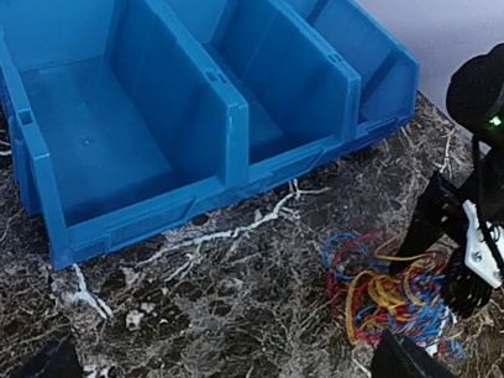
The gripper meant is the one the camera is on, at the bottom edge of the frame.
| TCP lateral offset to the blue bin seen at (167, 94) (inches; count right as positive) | -1.9 |
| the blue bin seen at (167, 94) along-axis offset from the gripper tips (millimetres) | 288 |
